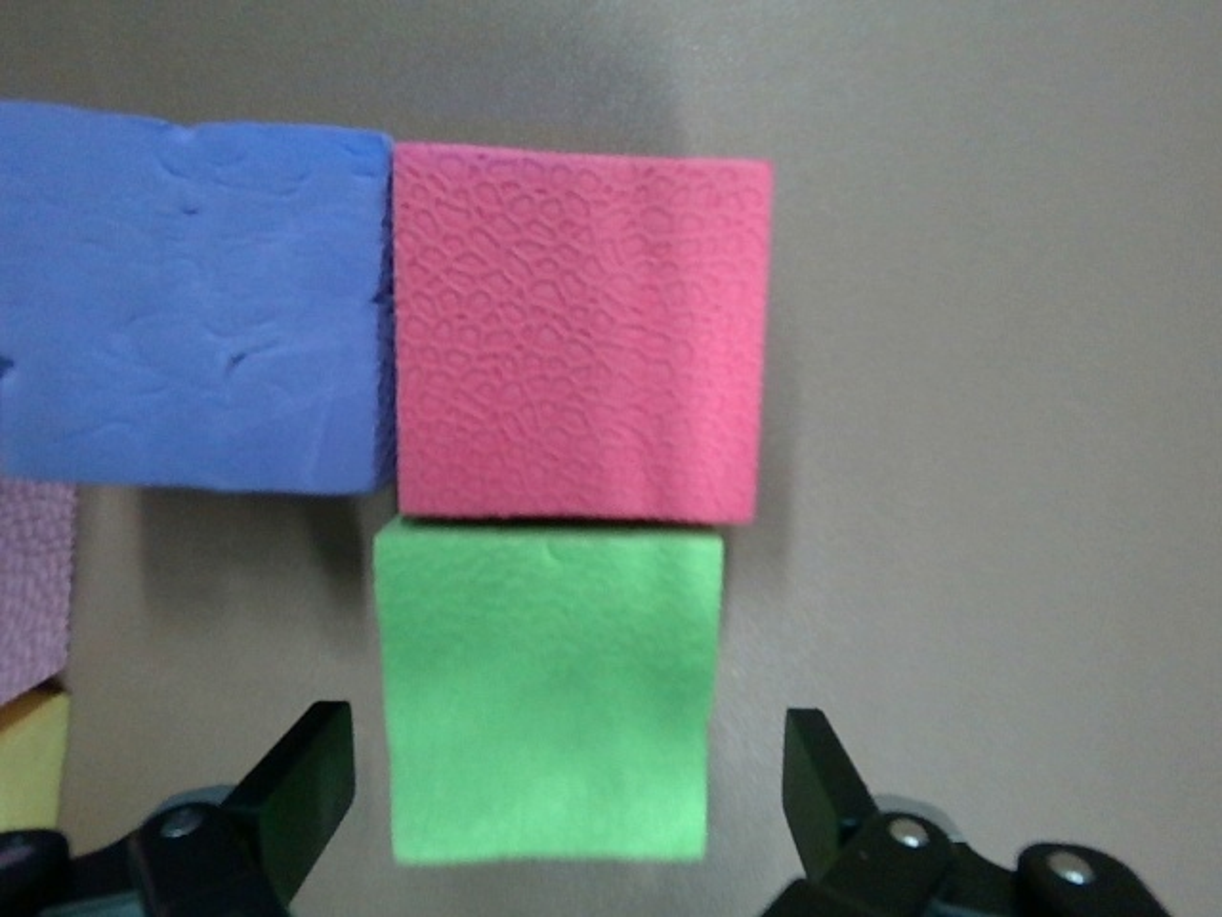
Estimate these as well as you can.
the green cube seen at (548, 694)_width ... 5.9 centimetres
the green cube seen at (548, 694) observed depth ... 13.3 centimetres
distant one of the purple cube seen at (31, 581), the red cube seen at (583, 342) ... the purple cube
